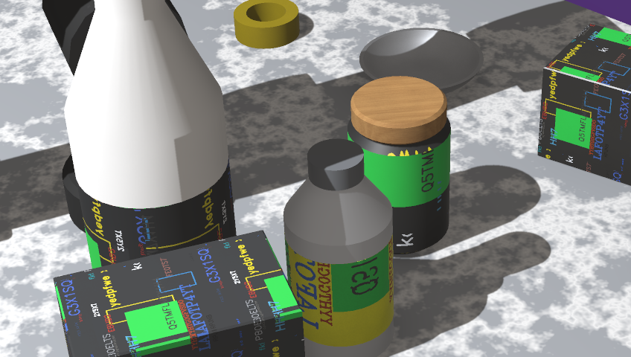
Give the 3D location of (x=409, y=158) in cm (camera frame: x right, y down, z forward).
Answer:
(5.5, -1.2, 77.7)

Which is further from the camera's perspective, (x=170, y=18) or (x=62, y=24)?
(x=62, y=24)

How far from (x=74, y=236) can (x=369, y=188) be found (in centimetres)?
24.0

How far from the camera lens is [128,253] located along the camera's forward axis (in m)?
0.642

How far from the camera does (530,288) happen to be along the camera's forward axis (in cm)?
79.4

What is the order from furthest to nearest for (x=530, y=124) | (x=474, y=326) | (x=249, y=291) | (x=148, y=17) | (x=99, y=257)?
(x=530, y=124) > (x=474, y=326) > (x=99, y=257) > (x=148, y=17) > (x=249, y=291)

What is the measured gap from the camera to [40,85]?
101.4cm

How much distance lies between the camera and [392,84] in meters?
0.804

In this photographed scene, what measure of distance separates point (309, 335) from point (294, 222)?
7.4cm

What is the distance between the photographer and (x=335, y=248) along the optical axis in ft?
2.287

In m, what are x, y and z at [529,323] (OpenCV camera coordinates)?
(0.125, 0.085, 0.768)

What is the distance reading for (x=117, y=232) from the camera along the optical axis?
636 millimetres

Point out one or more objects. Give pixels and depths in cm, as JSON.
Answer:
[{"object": "bowl", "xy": [423, 57], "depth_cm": 101.4}]

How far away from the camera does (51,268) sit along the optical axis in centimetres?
83.0

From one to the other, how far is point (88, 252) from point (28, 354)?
0.315 feet

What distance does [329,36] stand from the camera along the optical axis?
3.470 ft

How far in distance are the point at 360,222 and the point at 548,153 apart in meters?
0.247

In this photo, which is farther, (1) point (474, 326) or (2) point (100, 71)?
(1) point (474, 326)
